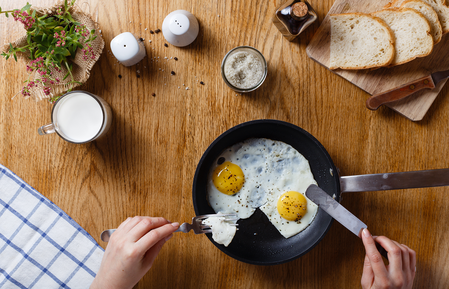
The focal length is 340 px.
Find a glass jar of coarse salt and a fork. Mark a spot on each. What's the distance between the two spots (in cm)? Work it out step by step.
Glass jar of coarse salt: pixel (243, 69), depth ≈ 48.6 cm
Fork: pixel (185, 226), depth ≈ 45.0 cm
Gap across the image ≈ 23.2 cm
Depth gap = 48.6 − 45.0 = 3.6 cm
Straight-line distance = √(gap across the image² + depth gap²) = √(23.2² + 3.6²) = 23.5 cm
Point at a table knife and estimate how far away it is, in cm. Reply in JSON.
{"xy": [339, 213], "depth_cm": 43.1}
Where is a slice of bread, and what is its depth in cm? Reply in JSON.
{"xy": [359, 41], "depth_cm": 50.3}
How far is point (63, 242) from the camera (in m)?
0.51
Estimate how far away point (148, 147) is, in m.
0.51
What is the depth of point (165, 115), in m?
0.51
